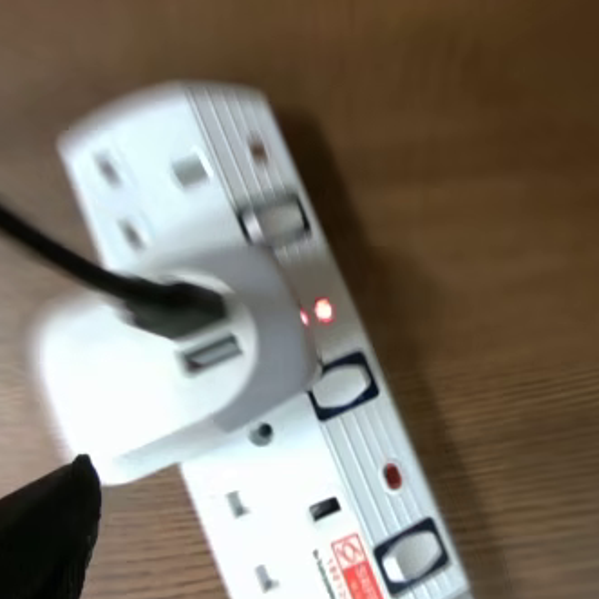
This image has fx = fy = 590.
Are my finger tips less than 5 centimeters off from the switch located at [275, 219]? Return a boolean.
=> false
